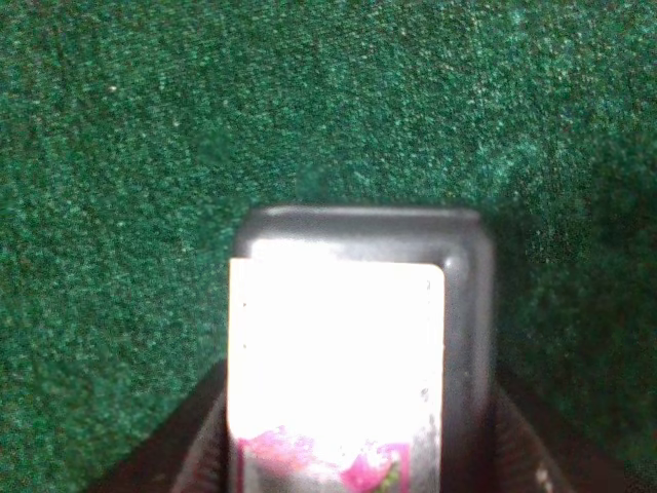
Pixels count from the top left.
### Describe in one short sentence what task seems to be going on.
A gripper seems to be grasping or holding a dark object with a label over a green surface.

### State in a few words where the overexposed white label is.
On the black object

### depth of the surface at (x=485, y=456)
No need to be exact.
9 centimetres.

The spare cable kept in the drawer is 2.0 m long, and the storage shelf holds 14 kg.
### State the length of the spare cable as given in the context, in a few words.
2.0 m

### Q: distance between the white label at pixel (x=339, y=350) and the surface at (x=496, y=179)? No need to be exact.
6 centimetres or so.

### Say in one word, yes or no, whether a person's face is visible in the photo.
No

### How far back from the lens is the white label at pixel (x=339, y=350)? No need to be exact.
The white label at pixel (x=339, y=350) sits about 9 centimetres away.

### Say how far the surface at (x=485, y=456) is from the surface at (x=592, y=303). No need to be exact.
Somewhere around 5 centimetres.

